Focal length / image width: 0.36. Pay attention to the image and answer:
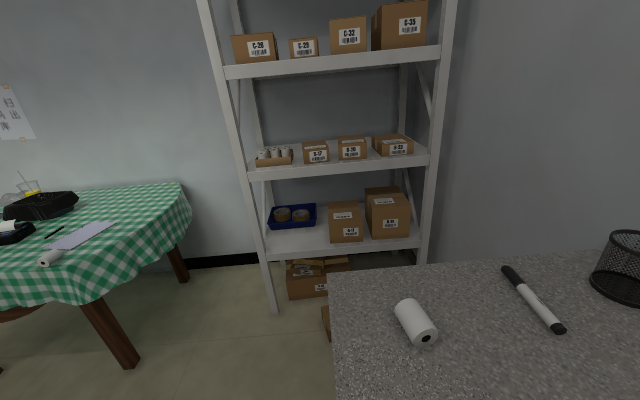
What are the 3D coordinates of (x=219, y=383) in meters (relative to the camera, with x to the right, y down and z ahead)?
(-0.487, 0.890, 1.214)

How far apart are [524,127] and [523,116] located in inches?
1.29

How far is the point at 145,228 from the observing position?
1153mm

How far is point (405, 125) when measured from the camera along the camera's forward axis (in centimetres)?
158.4

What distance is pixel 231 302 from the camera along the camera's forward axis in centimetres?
166.7

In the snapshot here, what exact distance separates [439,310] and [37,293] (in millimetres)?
1391

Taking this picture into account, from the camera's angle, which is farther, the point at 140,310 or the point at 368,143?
the point at 140,310

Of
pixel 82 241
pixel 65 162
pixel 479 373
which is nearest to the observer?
pixel 479 373

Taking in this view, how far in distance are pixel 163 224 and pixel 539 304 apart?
1422 mm

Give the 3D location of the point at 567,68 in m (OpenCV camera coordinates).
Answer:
(0.595, -0.316, 0.602)

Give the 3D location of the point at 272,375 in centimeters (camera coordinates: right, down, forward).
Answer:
(-23.3, 85.9, 122.6)

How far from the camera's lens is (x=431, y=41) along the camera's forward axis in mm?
1250

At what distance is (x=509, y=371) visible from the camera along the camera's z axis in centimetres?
33.2

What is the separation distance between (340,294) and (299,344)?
1.081 m

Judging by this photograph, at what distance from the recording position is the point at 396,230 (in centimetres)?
134.5

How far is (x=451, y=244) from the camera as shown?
124.0cm

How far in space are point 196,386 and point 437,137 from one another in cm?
162.3

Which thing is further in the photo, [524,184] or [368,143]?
[368,143]

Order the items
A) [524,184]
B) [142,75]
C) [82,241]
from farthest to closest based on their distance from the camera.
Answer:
[142,75]
[82,241]
[524,184]

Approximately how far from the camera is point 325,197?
5.850 ft

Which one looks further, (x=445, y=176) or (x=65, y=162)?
(x=65, y=162)

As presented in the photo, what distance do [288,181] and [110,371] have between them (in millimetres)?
1416

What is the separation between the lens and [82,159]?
161.3cm
